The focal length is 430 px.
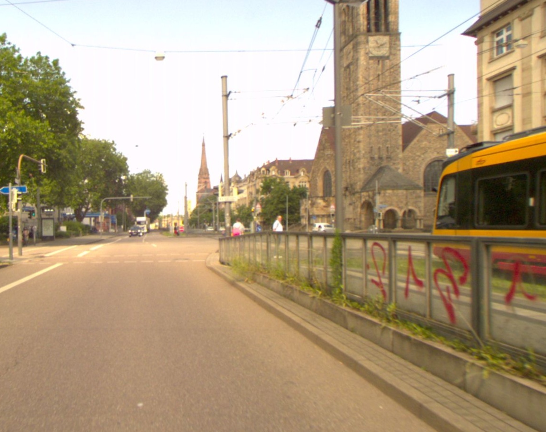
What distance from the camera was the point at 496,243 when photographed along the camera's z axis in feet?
40.9

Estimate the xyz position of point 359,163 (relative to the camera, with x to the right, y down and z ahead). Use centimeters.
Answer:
(1229, -847, 7863)

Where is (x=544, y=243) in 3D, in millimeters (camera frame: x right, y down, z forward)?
(5277, 613, 11227)

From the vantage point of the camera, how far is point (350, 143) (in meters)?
81.9

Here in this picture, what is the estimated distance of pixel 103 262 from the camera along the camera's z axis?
55.4 feet

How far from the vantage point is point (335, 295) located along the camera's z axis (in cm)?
628

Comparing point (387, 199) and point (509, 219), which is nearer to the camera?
point (509, 219)

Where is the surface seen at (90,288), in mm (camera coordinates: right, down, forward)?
(-4762, 1891, 10340)

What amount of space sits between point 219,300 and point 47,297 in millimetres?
3929

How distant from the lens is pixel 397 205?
7380 centimetres

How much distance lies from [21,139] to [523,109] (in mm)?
33427

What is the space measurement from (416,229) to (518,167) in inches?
2466

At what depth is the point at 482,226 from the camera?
12.9 metres

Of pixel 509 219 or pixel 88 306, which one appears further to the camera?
pixel 509 219

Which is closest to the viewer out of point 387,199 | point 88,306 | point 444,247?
point 88,306

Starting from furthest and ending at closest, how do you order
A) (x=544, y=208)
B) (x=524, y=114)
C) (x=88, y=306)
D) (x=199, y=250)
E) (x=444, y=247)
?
1. (x=524, y=114)
2. (x=199, y=250)
3. (x=444, y=247)
4. (x=544, y=208)
5. (x=88, y=306)

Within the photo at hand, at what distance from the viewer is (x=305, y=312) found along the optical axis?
7.12 m

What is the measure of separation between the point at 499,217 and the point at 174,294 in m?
8.33

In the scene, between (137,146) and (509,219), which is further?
(137,146)

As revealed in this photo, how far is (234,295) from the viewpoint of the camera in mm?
9904

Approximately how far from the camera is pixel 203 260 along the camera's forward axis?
18307mm

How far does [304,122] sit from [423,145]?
6665 cm

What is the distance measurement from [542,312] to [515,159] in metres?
4.37
